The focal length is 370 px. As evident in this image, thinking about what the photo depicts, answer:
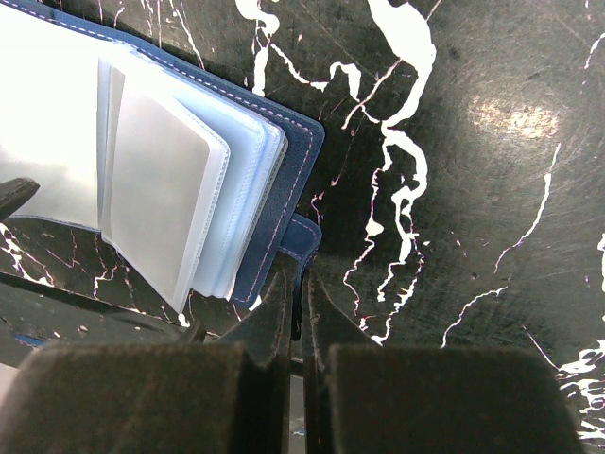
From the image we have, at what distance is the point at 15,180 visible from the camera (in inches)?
5.52

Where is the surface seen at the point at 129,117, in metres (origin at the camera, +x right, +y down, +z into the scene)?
(-0.063, -0.041, 0.135)

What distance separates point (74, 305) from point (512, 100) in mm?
281

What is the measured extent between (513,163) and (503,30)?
0.041 m

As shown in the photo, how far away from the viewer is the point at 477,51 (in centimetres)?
10.7

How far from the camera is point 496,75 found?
0.109 m

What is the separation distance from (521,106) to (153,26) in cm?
12.4

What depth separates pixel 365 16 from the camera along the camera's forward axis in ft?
0.360

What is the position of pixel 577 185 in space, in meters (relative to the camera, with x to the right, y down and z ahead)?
(0.091, -0.015, 0.121)

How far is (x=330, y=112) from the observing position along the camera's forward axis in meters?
0.129

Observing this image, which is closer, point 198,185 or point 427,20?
point 427,20

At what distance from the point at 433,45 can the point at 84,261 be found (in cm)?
21.2

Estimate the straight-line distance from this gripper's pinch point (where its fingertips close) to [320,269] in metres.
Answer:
0.024

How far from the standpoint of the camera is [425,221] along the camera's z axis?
0.143 meters

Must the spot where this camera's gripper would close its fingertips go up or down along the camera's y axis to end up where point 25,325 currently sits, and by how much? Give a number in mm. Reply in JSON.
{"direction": "down", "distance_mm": 55}

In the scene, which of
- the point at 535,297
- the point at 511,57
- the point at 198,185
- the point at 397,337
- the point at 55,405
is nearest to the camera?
the point at 55,405

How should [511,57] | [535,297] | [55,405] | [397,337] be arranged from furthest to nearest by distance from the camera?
[397,337], [535,297], [511,57], [55,405]

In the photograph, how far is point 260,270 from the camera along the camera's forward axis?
17.3cm

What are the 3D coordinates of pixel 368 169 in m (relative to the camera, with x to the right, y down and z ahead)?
(0.024, -0.023, 0.137)

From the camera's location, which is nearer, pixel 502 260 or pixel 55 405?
pixel 55 405

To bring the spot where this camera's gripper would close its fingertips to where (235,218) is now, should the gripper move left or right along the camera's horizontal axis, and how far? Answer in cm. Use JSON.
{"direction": "left", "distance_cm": 2.5}

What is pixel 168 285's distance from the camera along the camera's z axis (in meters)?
0.162

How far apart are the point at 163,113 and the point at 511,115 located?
113 millimetres

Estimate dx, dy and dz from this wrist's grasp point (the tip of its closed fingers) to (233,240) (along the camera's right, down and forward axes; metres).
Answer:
(-0.028, -0.016, 0.006)

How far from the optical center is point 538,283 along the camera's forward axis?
146 mm

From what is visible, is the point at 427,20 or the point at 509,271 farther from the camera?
the point at 509,271

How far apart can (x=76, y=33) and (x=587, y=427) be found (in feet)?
0.929
